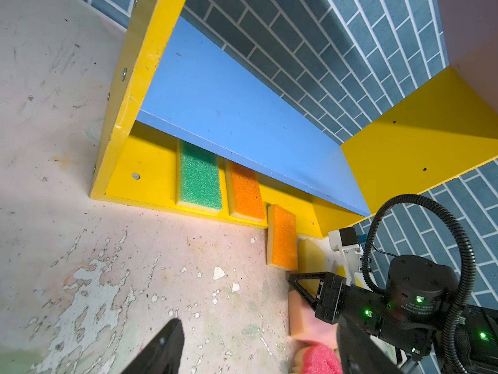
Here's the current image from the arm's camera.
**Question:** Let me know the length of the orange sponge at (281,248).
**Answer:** ~4.4 inches.

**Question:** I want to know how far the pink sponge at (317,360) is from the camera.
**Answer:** ~12.8 inches.

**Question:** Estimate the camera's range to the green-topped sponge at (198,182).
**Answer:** ~12.8 inches.

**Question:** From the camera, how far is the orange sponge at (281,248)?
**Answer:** ~15.4 inches.

